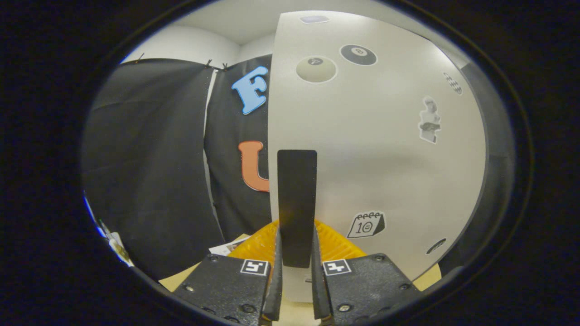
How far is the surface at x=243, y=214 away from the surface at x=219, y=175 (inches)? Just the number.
13
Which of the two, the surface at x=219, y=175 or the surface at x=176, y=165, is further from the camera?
surface at x=219, y=175
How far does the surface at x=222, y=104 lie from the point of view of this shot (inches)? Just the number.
34
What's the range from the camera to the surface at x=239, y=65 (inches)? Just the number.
34
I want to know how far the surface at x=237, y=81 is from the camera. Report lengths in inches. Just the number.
34
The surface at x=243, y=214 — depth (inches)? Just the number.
32
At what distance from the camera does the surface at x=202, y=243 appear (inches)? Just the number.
29
